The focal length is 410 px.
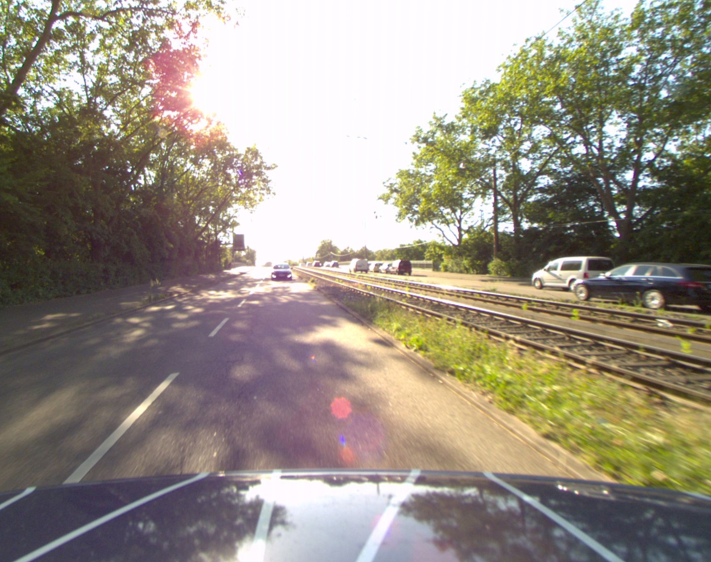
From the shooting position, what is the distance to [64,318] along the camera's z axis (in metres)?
11.0

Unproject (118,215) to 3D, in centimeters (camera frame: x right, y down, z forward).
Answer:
(-1318, -361, 2047)

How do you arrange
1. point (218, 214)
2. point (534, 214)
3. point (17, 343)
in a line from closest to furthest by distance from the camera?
point (17, 343)
point (534, 214)
point (218, 214)

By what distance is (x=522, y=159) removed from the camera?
122 feet

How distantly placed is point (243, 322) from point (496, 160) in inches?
1195

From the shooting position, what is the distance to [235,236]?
60329mm

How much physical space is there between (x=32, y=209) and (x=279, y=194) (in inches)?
1224

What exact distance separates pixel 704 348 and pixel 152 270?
29.1m

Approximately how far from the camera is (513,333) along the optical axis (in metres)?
10.3

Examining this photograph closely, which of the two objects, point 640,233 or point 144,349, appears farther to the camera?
point 640,233

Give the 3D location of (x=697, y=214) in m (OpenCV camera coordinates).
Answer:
(16.99, -3.48, 24.85)

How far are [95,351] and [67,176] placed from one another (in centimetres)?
1206

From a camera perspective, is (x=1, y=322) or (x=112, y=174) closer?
(x=1, y=322)

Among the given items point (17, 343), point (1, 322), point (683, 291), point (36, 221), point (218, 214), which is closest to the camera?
point (17, 343)

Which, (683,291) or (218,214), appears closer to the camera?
(683,291)

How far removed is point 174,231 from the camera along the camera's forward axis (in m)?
33.7

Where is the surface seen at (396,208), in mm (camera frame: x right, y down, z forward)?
(4567, -9473, 55378)

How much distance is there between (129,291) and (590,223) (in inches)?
1120

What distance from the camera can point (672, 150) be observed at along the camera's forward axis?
106 feet

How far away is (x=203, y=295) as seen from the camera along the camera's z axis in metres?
20.7

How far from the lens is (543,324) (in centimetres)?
1065

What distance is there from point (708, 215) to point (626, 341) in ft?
66.1

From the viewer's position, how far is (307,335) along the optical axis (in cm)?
945
